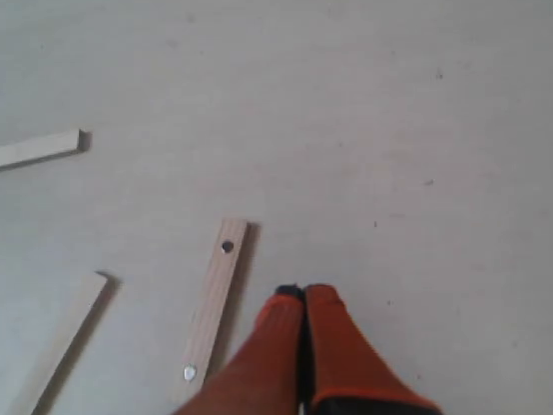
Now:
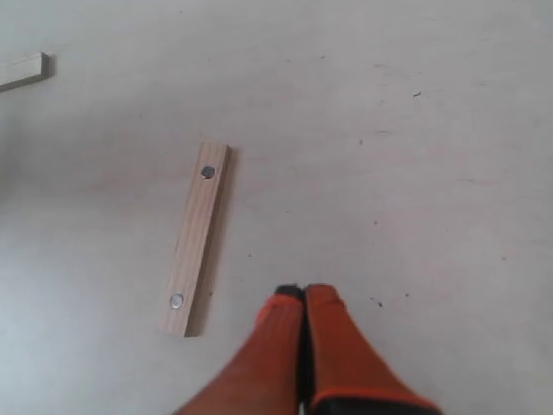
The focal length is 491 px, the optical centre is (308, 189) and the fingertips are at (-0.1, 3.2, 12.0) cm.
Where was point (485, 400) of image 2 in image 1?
out of view
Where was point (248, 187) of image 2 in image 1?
[265, 263]
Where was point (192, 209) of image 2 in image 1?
[211, 282]
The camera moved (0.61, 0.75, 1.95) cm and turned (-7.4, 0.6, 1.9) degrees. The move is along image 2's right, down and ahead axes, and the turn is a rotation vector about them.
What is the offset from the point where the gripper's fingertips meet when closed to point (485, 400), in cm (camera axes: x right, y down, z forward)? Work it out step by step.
In image 1: out of view, so can't triangulate
Depth ≈ 22.9 cm
Right of the camera ≈ 8.2 cm
Down from the camera ≈ 9.7 cm
Offset = (right, down, depth) - fingertips = (8.2, 9.7, 22.9) - (-0.1, 3.2, 12.0) = (8.3, 6.5, 10.9) cm
Is that point where the fingertips would close? no
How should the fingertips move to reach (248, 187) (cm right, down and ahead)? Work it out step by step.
In image 1: (265, 263)
Lens distortion: small
Corrected for the turn = (265, 263) rotated by (7.4, -0.6, -1.9) degrees = (262, 201)
Shift in x = 262 - 248 = 14 px
Pixels from centre = 262 - 308 = -46 px
Depth = (focal length * move right - pixels from centre * move ahead) / shift = (491 * 0.61 - (-46) * 1.95) / 14 = (299.51 - (-89.7)) / 14 = 389.21 / 14 = 27.8 cm
Right of the camera = (x - centre x) * depth / focal length = (248 - 308) * 27.8 / 491 = -3.4 cm
Down from the camera = (y - centre y) * depth / focal length = (187 - 189) * 27.8 / 491 = -0.1 cm
Offset = (right, down, depth) - fingertips = (-3.4, -0.1, 27.8) - (-0.1, 3.2, 12.0) = (-3.3, -3.3, 15.8) cm
Is that point where the fingertips would close? no
